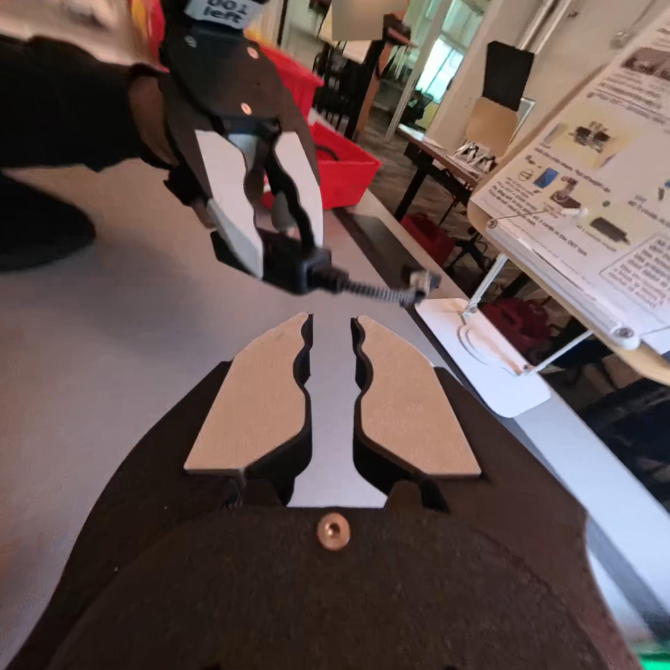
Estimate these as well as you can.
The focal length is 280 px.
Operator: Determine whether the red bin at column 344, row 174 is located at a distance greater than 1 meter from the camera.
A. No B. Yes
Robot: A
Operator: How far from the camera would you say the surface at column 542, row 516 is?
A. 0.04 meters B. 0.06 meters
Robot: B
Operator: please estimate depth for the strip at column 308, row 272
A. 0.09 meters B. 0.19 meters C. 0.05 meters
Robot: B
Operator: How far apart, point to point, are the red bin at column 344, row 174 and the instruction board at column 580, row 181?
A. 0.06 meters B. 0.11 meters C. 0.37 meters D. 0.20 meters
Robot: C
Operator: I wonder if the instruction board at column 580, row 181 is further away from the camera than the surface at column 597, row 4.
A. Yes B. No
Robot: B
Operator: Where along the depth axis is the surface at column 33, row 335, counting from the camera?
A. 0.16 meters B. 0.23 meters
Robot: B
